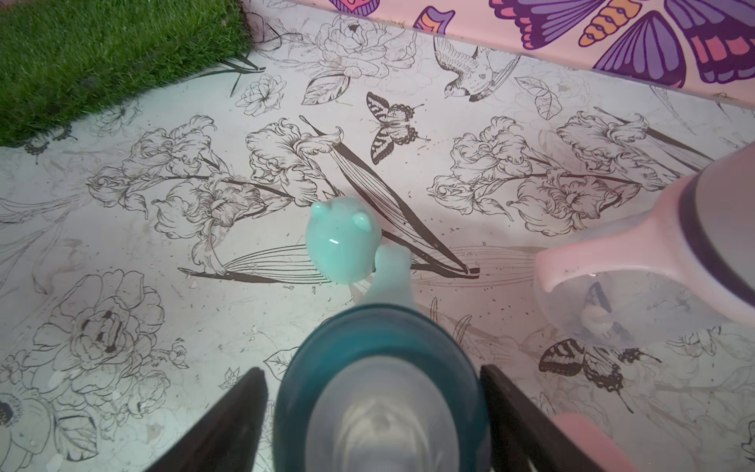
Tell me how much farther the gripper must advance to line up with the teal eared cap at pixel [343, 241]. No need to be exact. About 4 inches.
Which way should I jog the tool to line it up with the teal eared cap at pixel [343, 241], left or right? Left, as far as I can tell.
